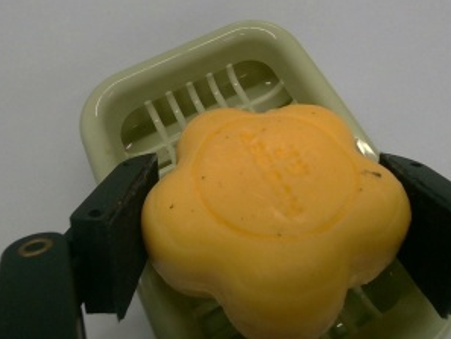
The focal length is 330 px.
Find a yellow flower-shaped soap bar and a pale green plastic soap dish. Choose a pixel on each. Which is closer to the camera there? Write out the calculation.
Yellow flower-shaped soap bar: at (278, 213), depth ≈ 6.5 cm
Pale green plastic soap dish: at (245, 69), depth ≈ 13.4 cm
Compare the depths: 6.5 < 13.4
Closer to the camera: yellow flower-shaped soap bar
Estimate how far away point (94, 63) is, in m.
0.159
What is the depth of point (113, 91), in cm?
11.8
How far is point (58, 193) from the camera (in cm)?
13.7
